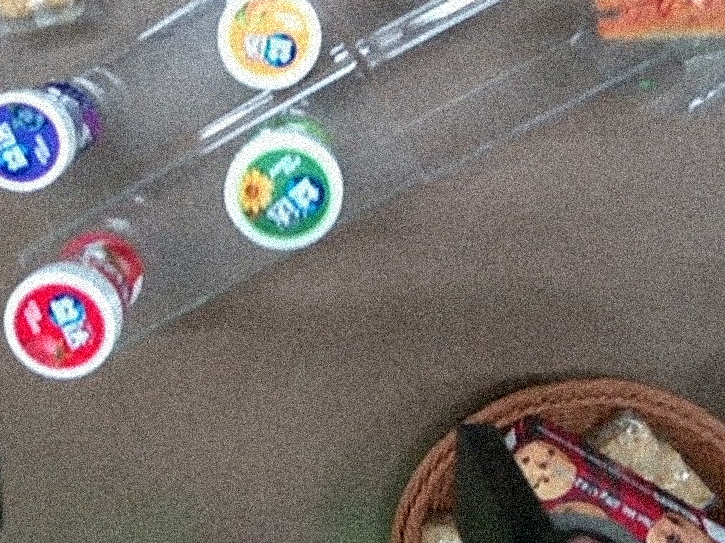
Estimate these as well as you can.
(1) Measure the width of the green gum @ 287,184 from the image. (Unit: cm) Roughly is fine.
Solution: 6 centimetres
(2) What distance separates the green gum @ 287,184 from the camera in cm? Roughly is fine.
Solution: 36 centimetres
